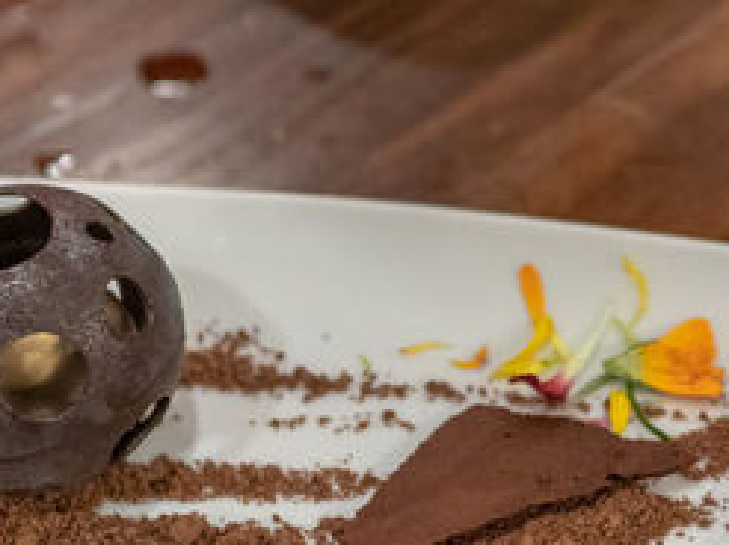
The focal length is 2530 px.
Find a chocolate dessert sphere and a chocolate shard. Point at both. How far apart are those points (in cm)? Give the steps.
Chocolate dessert sphere: at (25, 339), depth ≈ 46.0 cm
Chocolate shard: at (493, 478), depth ≈ 49.6 cm
Gap in the image plane ≈ 8.9 cm
Depth gap = 49.6 - 46.0 = 3.6 cm
Distance = √(gap in the image plane² + depth gap²) = √(8.9² + 3.6²) = 9.6 cm
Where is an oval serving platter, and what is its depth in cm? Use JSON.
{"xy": [451, 279], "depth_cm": 53.5}
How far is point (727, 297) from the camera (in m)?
0.529
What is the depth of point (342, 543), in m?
0.489
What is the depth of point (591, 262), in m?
0.531
